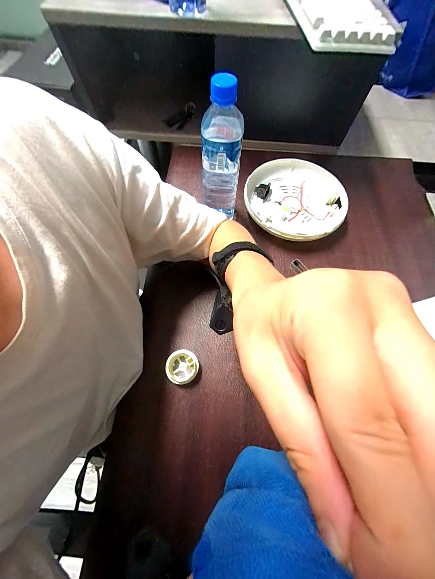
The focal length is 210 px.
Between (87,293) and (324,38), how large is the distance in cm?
47.4

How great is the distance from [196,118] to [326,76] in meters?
0.328

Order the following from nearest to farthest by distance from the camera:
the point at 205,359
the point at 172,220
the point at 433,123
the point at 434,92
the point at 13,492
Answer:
the point at 13,492 → the point at 172,220 → the point at 205,359 → the point at 433,123 → the point at 434,92

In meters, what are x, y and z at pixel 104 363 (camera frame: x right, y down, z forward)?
(-0.131, 0.086, 0.241)

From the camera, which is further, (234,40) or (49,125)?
(234,40)

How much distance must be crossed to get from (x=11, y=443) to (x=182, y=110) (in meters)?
0.706

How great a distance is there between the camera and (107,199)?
8.16 inches

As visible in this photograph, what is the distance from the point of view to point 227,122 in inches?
12.31

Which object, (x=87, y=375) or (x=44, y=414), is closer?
(x=44, y=414)

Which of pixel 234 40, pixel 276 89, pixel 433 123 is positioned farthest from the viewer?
pixel 433 123

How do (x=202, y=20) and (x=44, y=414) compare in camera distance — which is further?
(x=202, y=20)

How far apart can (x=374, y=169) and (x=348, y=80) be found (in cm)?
24.0

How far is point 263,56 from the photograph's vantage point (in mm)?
388

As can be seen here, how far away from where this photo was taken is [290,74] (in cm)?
39.2

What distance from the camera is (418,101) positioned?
0.654 meters

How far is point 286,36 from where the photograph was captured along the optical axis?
355 mm

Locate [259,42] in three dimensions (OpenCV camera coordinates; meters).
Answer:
(0.074, -0.436, 0.367)

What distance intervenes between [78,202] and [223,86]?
218 millimetres

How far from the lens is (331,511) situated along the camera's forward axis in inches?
2.30

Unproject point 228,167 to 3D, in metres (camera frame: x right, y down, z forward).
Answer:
(0.017, -0.189, 0.323)

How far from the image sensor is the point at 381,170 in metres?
0.527

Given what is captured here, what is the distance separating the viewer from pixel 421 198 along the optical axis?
517 millimetres

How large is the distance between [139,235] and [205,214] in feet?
0.308
